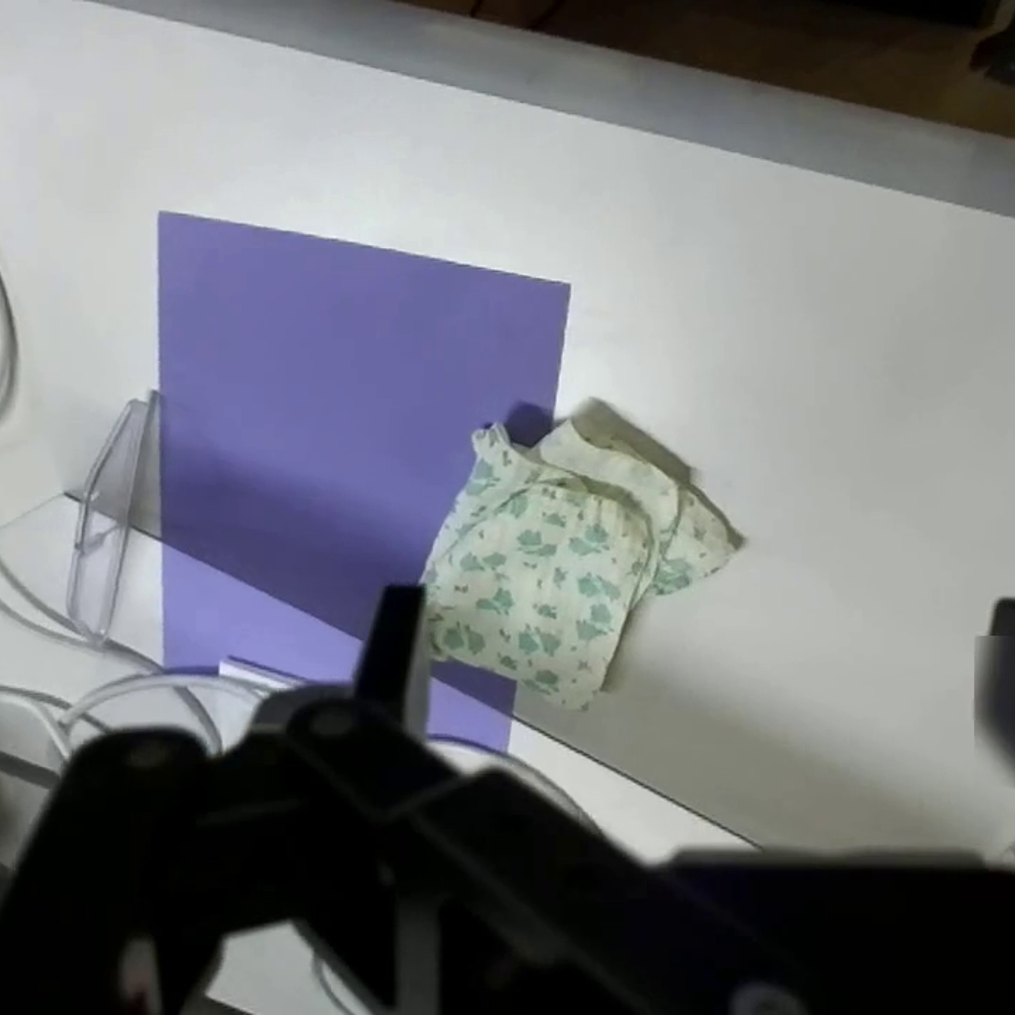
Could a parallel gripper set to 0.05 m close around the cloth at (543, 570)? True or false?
false

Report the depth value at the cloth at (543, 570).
24.0 in

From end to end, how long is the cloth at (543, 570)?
7.6 in

